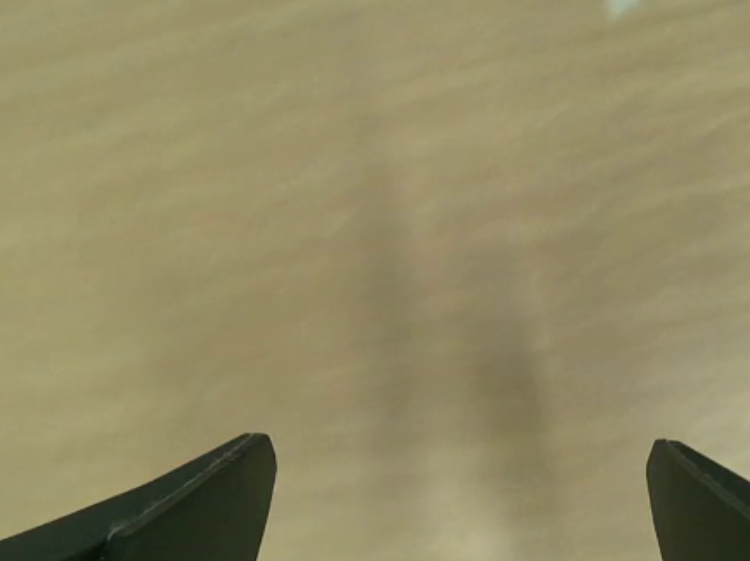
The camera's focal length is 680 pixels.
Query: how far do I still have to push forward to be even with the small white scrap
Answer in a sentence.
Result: Only counting the approach direction, the small white scrap is forward of the fingertip plane by 20.1 centimeters.
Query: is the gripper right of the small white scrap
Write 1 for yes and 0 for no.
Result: 0
